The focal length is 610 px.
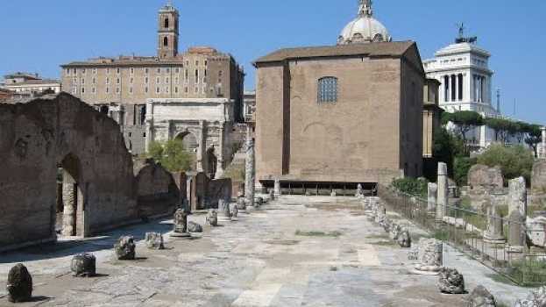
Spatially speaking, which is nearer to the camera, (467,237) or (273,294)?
(273,294)

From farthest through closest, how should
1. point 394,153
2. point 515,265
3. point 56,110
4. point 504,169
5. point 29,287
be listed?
1. point 504,169
2. point 394,153
3. point 56,110
4. point 515,265
5. point 29,287

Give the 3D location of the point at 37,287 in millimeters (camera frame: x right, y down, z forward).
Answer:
(-3433, 1946, 8945)

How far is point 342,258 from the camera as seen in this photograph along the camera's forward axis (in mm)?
12711

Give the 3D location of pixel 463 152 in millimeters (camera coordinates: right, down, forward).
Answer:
(17533, -121, 56625)

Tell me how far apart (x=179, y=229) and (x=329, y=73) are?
1115 inches

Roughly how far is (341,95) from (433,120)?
16883mm

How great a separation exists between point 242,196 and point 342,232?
16711 mm

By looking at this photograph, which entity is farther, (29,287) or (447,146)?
(447,146)

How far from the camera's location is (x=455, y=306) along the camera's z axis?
8.15 m

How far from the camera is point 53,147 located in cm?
1366

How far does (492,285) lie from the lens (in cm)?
976

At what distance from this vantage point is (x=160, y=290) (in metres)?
9.01

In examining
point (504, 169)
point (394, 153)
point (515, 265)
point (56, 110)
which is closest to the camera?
point (515, 265)

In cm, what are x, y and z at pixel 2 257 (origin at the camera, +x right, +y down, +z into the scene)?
(-501, 192, 1137)

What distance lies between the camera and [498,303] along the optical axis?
27.5ft

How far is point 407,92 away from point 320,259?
106 ft

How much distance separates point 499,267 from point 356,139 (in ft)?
97.5

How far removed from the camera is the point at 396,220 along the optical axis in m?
21.8

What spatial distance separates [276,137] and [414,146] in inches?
419

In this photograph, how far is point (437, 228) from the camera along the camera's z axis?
1725cm

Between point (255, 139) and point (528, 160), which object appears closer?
point (255, 139)

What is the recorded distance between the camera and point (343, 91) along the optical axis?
41.7 m
